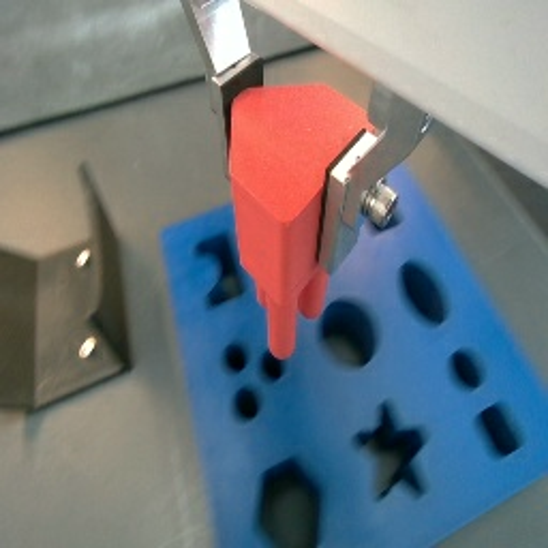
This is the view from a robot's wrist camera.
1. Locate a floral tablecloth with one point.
I'd need a view that shows the floral tablecloth, and this one doesn't.
2. quick check: the dark fixture at x=56, y=322 or the point at x=219, y=195 closer to cam?
the dark fixture at x=56, y=322
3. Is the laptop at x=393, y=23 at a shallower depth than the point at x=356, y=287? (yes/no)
No laptop in view, so I can't say.
4. From where this photo was taken, how far away is the point at x=245, y=54? Round it.
approx. 5 in
5. Is the point at x=37, y=110 or is the point at x=20, y=236 the farther one from the camera?
the point at x=37, y=110
